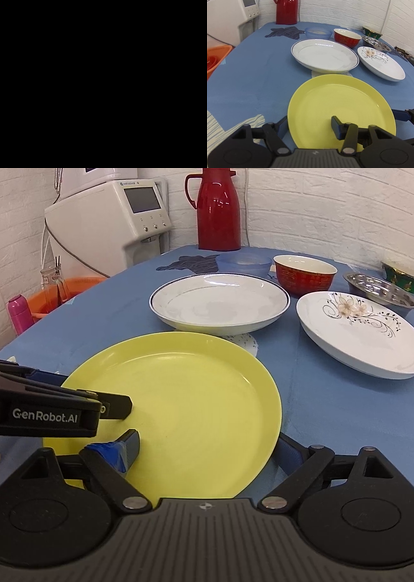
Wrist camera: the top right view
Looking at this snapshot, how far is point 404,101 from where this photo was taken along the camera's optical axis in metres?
0.215

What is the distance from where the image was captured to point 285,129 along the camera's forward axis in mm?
121

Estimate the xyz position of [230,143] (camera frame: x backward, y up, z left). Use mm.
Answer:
(-55, -40, 57)

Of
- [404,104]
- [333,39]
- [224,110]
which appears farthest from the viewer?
[333,39]

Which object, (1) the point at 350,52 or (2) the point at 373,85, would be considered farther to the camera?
(1) the point at 350,52

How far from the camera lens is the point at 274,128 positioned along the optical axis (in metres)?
0.101

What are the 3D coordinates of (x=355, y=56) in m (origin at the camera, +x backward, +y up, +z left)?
(-0.282, 0.076, -0.122)

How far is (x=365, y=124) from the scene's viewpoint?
0.499 feet

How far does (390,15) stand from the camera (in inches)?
24.34

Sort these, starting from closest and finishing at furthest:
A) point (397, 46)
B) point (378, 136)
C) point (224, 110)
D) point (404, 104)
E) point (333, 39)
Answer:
point (378, 136), point (224, 110), point (404, 104), point (333, 39), point (397, 46)

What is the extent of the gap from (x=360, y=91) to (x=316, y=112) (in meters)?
0.099

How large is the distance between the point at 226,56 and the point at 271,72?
208 mm

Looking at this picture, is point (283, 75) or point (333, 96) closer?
point (333, 96)

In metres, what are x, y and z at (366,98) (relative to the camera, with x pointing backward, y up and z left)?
(-0.191, -0.025, -0.104)

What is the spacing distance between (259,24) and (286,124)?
31.84 inches

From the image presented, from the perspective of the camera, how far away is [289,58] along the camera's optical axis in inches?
11.46

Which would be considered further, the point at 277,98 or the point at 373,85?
the point at 373,85

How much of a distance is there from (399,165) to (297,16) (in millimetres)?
769

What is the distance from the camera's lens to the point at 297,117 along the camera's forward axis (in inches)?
5.90

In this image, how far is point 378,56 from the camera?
35.8 cm

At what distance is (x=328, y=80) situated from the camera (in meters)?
0.202

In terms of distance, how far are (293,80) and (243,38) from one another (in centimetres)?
58.4

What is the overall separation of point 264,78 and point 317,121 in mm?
144
